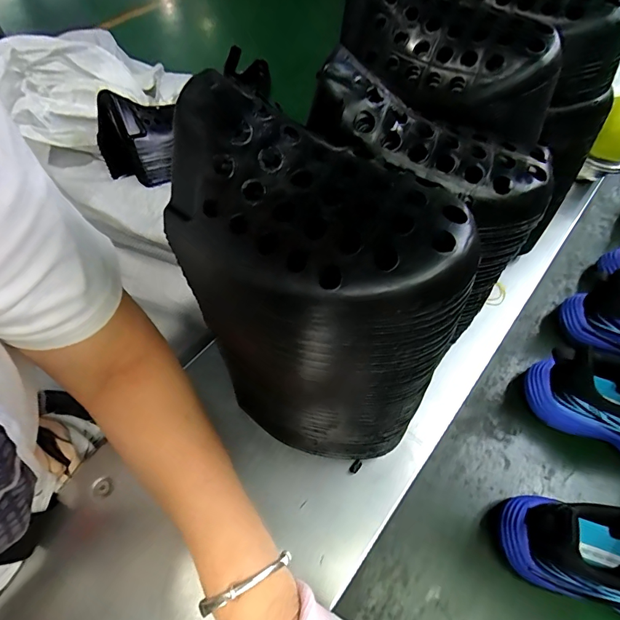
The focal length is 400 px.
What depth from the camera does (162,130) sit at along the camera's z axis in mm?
520

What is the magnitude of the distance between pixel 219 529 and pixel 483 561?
245 mm

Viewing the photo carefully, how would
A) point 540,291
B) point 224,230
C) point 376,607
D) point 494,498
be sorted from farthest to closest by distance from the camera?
1. point 540,291
2. point 494,498
3. point 376,607
4. point 224,230

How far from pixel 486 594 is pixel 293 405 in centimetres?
24.4

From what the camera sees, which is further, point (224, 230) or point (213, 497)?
point (213, 497)

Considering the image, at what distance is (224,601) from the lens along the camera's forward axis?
0.247 metres

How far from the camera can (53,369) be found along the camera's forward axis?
27.8cm

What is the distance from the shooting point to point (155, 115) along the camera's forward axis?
0.522 m

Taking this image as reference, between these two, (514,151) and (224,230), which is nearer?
(224,230)

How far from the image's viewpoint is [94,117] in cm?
54.6

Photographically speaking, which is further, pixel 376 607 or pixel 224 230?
pixel 376 607

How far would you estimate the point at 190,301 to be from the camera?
21.43 inches

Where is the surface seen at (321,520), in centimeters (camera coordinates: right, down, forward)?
(1.0, 18.3, 35.0)

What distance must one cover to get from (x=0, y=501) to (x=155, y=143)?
43.7cm

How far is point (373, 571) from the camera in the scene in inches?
13.56

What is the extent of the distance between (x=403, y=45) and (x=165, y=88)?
682mm

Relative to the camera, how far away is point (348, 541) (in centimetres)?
34.8

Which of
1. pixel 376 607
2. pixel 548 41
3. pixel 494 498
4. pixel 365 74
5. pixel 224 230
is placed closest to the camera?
pixel 224 230

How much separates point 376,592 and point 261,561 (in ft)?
0.467

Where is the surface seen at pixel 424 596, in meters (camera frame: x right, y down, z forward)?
(0.096, 0.242, 0.339)

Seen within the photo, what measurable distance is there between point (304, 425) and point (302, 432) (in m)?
0.025

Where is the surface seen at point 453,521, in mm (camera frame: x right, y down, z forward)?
(132, 195, 370)

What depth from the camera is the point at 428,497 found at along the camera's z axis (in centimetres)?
37.9
